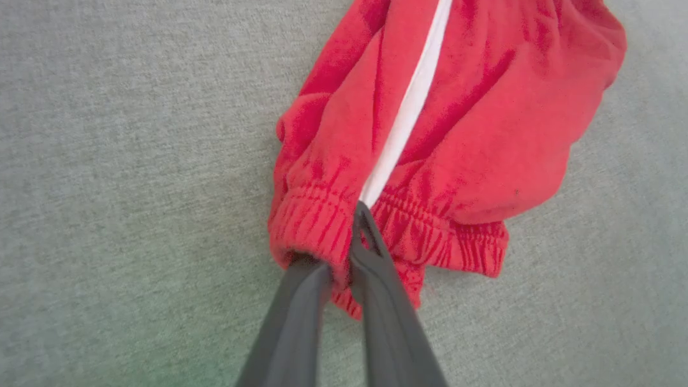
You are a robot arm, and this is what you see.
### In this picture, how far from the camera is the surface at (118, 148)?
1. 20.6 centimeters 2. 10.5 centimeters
2

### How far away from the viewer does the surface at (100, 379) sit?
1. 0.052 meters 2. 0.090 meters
2

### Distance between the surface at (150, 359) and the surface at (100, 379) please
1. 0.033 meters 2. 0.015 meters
2

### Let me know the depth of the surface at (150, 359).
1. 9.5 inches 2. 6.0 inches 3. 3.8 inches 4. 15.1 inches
3

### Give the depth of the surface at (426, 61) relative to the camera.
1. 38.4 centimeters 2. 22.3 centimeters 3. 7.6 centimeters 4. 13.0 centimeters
4

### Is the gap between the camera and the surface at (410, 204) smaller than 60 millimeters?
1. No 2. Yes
1

